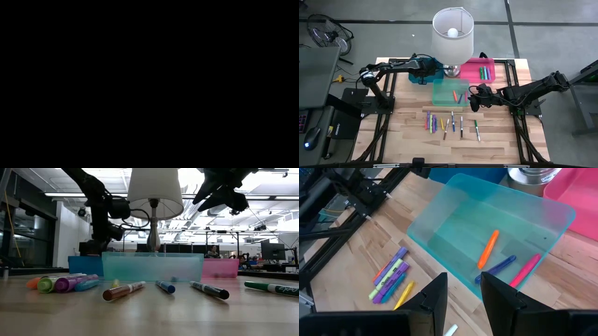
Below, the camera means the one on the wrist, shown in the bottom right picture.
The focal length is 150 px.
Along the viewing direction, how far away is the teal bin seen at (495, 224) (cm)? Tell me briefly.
32.7 centimeters from the camera.
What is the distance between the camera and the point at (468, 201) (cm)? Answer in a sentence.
That's 38.5 centimeters.
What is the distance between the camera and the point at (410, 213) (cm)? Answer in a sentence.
It's 45.7 centimeters away.
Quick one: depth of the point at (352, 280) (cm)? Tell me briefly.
Maybe 43.8 centimeters.
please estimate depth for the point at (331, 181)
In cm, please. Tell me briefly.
Somewhere near 44.9 centimeters.
